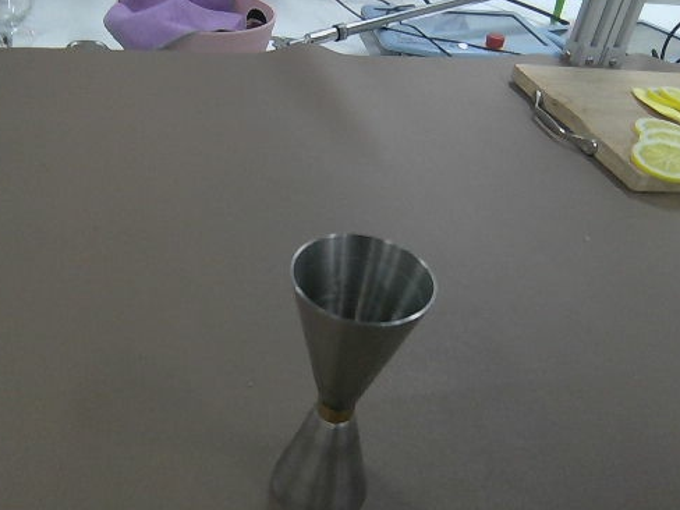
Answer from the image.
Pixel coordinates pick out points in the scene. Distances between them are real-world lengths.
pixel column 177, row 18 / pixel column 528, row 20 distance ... 74.1 centimetres
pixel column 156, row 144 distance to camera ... 49.9 centimetres
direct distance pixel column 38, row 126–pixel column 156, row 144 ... 9.4 centimetres
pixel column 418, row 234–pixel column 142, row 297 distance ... 19.1 centimetres
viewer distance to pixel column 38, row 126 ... 49.8 centimetres
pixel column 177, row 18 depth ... 74.2 centimetres
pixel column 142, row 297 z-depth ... 35.5 centimetres
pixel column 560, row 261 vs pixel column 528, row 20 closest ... pixel column 560, row 261
